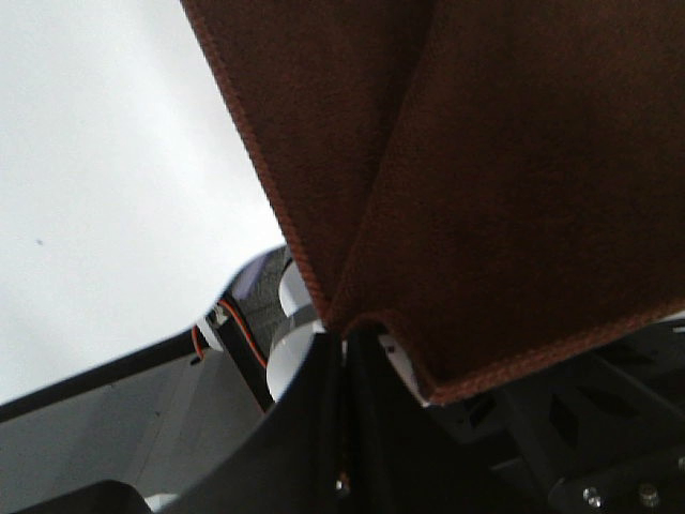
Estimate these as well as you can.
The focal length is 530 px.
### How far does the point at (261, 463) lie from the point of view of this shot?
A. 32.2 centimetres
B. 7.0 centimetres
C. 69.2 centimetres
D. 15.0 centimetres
B

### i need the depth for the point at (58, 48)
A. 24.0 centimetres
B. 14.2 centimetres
A

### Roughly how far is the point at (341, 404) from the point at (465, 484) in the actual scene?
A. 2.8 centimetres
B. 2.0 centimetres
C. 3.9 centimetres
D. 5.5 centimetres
C

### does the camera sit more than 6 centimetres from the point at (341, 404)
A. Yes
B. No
A

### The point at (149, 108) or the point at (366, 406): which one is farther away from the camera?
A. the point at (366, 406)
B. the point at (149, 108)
B

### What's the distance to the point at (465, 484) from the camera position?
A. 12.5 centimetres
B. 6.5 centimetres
B

